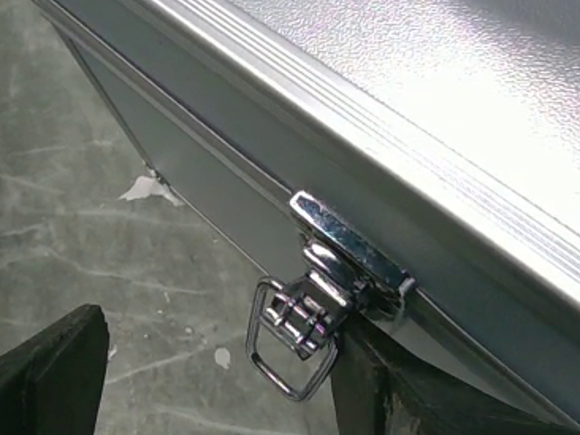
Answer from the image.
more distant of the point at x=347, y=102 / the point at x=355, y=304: the point at x=355, y=304
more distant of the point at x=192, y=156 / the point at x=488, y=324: the point at x=192, y=156
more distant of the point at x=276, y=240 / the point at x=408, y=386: the point at x=276, y=240
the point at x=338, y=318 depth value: 136 millimetres
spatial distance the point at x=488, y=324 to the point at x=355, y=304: 30 millimetres
